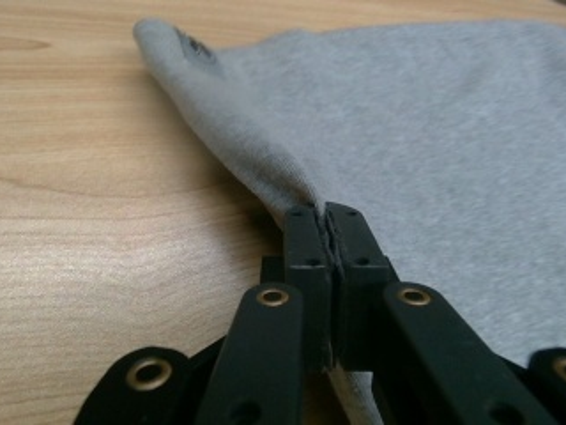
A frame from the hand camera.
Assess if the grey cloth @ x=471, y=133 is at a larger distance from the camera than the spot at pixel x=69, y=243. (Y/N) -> Y
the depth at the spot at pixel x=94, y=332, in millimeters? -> 114 mm from the camera.
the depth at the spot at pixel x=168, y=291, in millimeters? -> Depth: 125 mm.
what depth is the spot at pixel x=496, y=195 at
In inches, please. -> Estimated at 7.0 in.
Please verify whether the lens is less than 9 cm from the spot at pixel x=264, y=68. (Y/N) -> N
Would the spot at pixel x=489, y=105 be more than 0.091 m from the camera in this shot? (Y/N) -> Y
